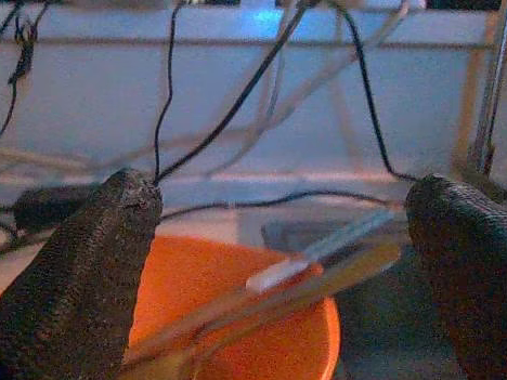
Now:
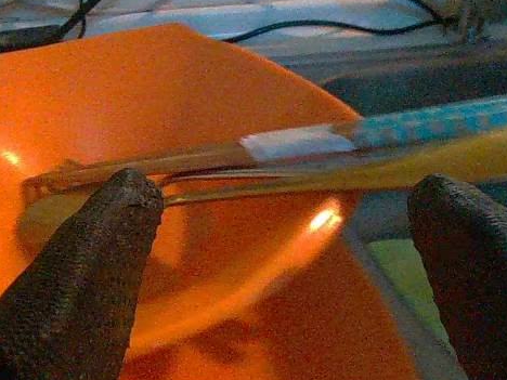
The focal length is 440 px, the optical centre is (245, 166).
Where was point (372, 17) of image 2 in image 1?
[386, 192]
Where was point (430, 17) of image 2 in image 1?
hidden
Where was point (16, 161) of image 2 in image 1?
hidden
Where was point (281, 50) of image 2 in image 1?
[309, 214]
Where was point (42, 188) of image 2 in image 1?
hidden
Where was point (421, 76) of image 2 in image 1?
hidden
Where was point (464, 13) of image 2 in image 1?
hidden
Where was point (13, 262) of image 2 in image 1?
hidden
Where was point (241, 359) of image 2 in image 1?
out of view
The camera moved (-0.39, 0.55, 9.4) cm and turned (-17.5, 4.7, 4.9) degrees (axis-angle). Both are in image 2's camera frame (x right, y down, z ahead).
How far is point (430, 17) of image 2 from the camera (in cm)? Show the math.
In image 1: hidden, so can't triangulate
Depth by eye ≈ 45.7 cm
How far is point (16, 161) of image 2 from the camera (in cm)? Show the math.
In image 1: hidden, so can't triangulate
Depth by eye ≈ 20.6 cm
